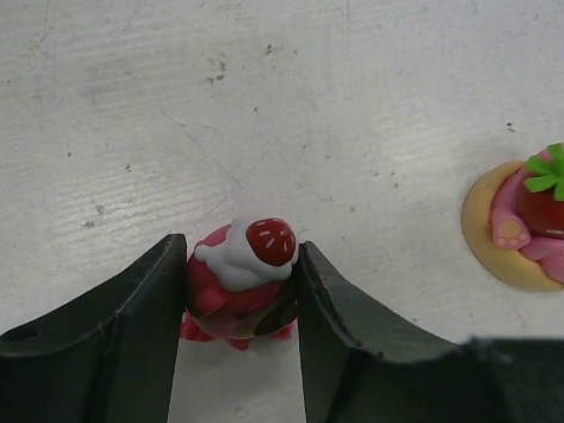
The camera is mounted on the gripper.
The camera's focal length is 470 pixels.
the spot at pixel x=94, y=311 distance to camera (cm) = 8.5
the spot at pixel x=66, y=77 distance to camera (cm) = 18.0
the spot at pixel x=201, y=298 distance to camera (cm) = 12.7
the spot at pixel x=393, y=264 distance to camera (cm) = 20.6
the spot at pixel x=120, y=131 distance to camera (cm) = 18.3
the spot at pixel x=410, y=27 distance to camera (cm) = 22.3
